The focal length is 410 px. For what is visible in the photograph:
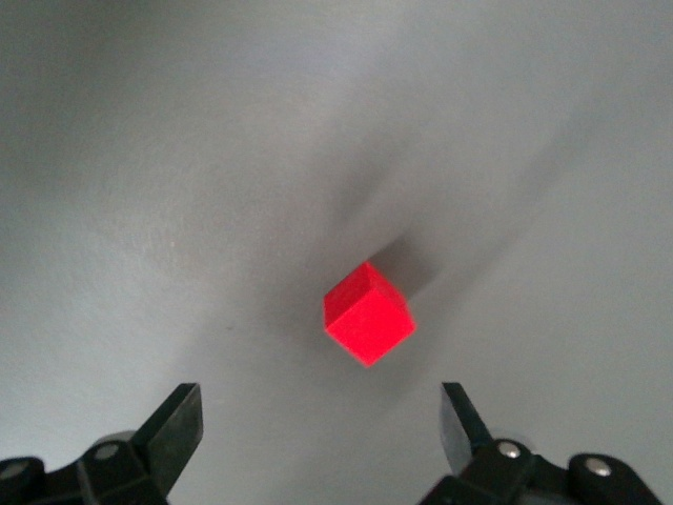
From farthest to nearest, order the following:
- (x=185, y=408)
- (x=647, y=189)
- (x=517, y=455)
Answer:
(x=647, y=189) → (x=185, y=408) → (x=517, y=455)

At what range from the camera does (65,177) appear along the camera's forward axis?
212 mm

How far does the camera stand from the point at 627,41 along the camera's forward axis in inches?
7.97

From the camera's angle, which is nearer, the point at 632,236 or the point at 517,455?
the point at 517,455

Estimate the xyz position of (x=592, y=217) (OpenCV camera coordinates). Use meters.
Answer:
(0.150, -0.022, 0.240)

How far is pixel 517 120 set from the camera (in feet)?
0.704

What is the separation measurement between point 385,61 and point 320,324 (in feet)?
0.508

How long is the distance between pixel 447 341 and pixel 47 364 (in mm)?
258

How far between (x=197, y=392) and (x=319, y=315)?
11.2 centimetres

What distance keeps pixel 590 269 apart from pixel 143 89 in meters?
0.275

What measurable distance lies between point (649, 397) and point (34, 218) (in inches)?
16.73

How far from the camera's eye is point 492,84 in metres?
0.207

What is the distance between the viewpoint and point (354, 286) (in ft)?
0.736

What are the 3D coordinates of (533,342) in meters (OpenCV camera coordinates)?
(0.131, 0.060, 0.274)

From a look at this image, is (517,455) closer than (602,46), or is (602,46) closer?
(517,455)

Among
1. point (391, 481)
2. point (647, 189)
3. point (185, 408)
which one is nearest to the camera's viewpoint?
point (185, 408)

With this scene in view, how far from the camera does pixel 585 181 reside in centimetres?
23.1

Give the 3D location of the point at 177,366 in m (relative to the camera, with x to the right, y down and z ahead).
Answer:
(-0.105, 0.073, 0.263)

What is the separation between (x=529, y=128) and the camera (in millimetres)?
217

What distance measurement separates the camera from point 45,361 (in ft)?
0.840

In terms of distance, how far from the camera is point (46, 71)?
192mm

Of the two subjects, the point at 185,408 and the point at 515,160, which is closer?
the point at 185,408

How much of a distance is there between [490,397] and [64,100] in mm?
315
